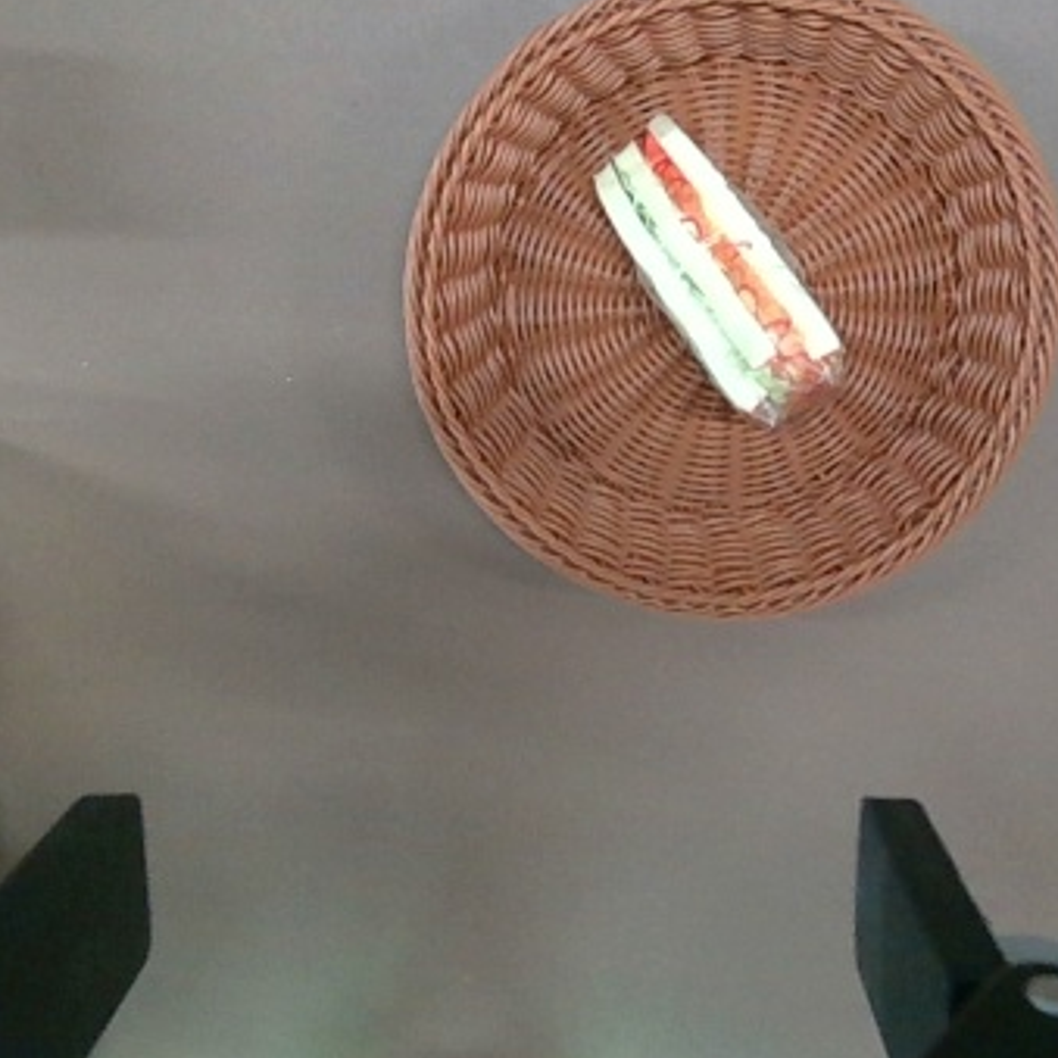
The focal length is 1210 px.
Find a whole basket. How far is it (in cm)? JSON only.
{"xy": [866, 138], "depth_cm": 55.8}
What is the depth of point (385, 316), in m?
0.599
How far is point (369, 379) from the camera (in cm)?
60.7
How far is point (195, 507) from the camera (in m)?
0.626
